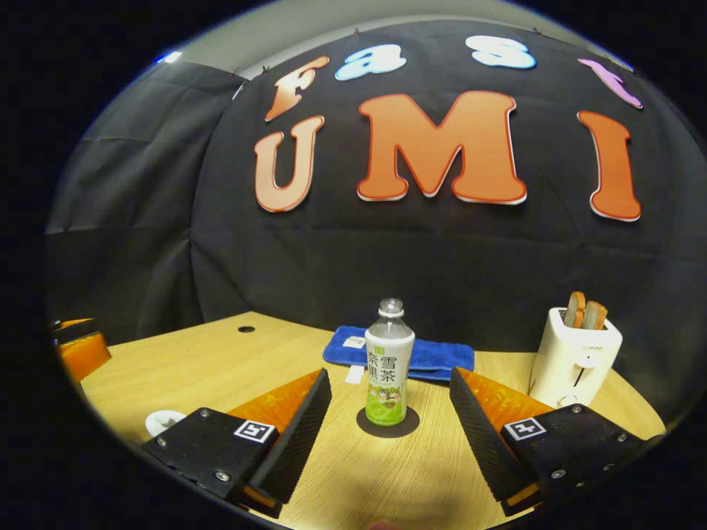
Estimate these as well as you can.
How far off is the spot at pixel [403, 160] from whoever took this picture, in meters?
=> 0.436m.
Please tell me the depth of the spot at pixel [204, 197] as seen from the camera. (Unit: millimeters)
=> 777mm.
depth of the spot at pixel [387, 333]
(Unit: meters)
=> 0.219m.
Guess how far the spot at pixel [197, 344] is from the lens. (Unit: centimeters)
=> 51.7cm.
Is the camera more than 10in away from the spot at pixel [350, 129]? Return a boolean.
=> True
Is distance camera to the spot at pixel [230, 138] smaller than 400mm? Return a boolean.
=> False
